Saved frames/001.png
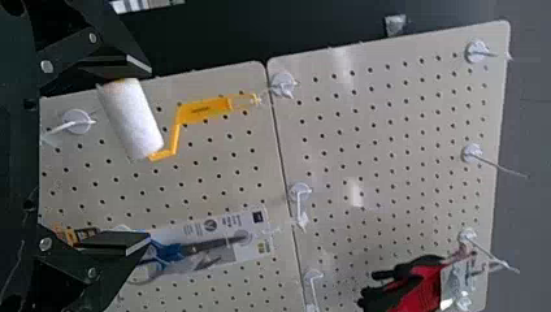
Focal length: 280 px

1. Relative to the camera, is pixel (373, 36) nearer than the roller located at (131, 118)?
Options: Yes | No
No
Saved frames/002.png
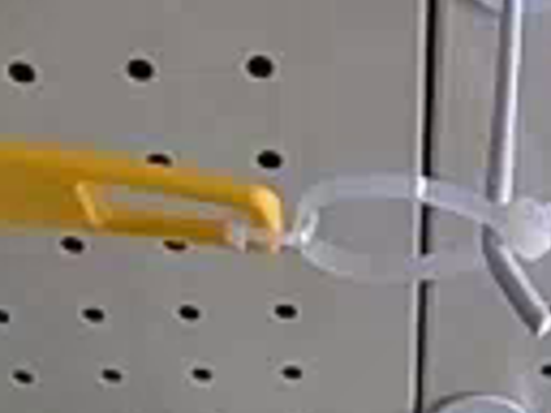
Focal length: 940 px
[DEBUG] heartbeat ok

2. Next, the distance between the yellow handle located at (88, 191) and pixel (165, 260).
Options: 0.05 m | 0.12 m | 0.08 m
0.12 m
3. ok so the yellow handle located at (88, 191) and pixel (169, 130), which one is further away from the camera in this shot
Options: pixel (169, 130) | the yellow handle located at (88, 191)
pixel (169, 130)
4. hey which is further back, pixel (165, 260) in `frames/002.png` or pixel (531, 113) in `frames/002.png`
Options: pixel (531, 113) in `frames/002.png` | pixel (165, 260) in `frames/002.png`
pixel (165, 260) in `frames/002.png`
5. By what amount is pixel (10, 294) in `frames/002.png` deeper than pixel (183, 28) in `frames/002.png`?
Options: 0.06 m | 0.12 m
0.06 m
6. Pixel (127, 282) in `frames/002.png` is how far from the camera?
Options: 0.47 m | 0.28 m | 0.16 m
0.28 m
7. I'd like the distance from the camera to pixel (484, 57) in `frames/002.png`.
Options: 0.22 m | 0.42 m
0.22 m
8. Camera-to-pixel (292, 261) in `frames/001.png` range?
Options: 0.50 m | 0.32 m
0.50 m
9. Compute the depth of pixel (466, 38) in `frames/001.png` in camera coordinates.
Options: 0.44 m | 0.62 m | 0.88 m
0.44 m
